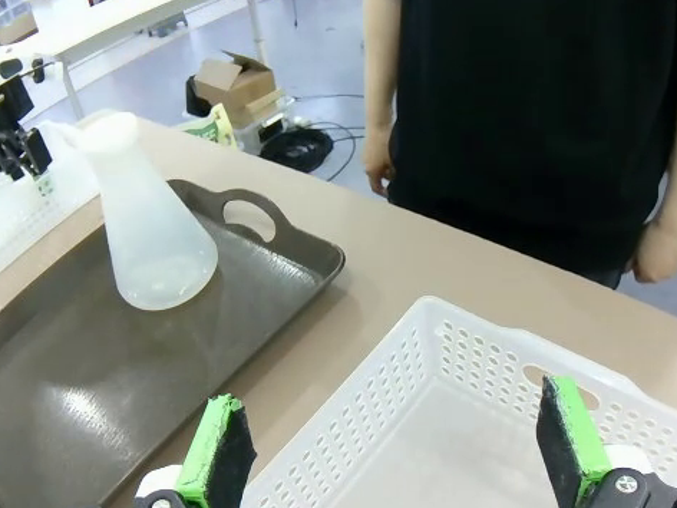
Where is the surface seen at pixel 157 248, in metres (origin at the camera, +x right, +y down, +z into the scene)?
(-0.157, -0.005, 0.434)

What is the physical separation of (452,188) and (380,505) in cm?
37.5

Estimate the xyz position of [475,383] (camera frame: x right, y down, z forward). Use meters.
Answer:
(0.095, 0.090, 0.347)

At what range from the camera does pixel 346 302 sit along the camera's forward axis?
448 millimetres

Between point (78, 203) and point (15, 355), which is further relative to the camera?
point (78, 203)

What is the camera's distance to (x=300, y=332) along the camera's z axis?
0.432m

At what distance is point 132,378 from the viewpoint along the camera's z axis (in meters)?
0.417

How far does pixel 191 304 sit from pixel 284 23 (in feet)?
12.851

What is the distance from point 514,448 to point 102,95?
3.952 meters

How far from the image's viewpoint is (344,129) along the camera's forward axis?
2.425m

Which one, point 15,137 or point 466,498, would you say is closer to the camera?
point 466,498

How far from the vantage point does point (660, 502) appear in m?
0.076

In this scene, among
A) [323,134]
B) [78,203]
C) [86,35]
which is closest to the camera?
[78,203]

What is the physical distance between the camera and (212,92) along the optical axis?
2.184 meters

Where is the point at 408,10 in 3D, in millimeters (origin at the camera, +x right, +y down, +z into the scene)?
(69, -259, 510)

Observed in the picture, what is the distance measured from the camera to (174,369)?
0.418 metres

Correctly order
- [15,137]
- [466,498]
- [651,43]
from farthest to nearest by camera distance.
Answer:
[15,137] → [651,43] → [466,498]

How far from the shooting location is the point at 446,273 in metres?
0.453

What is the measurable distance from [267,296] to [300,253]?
0.053m

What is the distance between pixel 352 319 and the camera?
432mm

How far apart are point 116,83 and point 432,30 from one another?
3.791 metres

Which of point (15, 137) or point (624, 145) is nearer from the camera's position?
point (624, 145)

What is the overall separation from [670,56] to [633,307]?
0.238m
